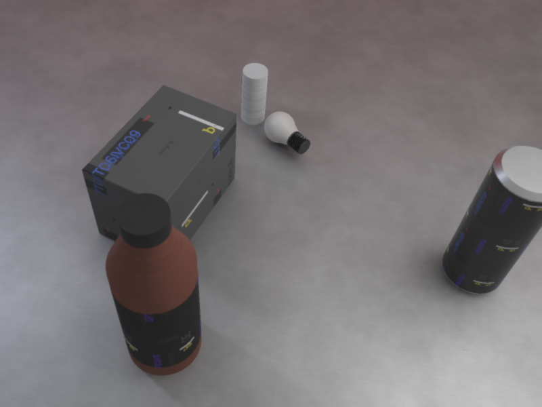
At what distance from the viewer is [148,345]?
401 millimetres

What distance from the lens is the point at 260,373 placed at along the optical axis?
1.468 ft

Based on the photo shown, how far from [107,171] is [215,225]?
11.9cm

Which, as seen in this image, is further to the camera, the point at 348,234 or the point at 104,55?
the point at 104,55

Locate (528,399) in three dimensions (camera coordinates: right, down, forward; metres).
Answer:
(0.197, 0.150, 0.449)

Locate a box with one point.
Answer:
(166, 161)

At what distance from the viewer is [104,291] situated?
482 millimetres

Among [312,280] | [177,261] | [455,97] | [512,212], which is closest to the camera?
[177,261]

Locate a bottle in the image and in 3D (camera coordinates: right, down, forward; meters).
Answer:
[155,286], at (-0.069, 0.049, 0.349)

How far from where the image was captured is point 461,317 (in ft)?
1.606

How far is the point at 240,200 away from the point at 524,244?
24.7 centimetres

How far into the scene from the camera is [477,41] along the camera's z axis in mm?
735

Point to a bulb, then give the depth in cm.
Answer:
(285,131), 57.7 cm

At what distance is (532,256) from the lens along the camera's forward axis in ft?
1.751

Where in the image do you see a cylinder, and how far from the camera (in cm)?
[254, 93], 58.1 cm

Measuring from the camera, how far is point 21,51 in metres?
0.663

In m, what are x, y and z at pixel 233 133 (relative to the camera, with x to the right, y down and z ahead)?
(-0.033, -0.061, 0.514)

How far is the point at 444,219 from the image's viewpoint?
0.553 meters

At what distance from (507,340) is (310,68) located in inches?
14.35

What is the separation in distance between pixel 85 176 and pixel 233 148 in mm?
136

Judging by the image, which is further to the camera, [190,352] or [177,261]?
[190,352]
